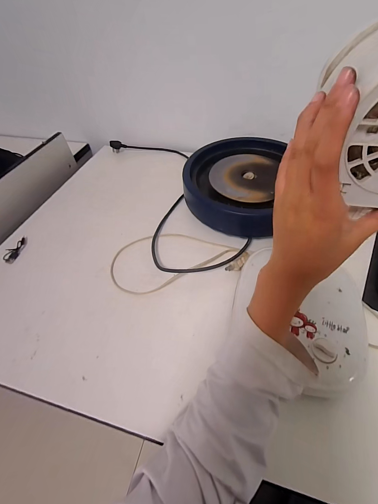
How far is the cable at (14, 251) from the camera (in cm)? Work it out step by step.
Opposite edges: (24, 236), (5, 262)
True size: about 7.0 cm
Apparent size = sqrt((24 - 5)^2 + (262 - 236)^2) = 32 px
Focal length: about 230 px
Distance from the camera = focal length * true size / apparent size = 230 * 7.0 / 32 = 50.3 cm
